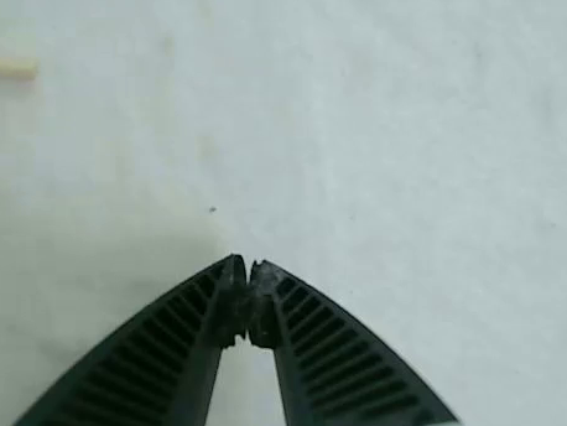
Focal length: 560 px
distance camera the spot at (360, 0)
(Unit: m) 0.143
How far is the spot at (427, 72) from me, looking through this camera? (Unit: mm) 149
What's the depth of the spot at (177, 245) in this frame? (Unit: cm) 13.4
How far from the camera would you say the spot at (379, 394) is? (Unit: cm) 9.2
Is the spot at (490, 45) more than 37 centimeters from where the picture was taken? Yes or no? No.
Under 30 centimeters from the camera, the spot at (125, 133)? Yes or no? Yes.
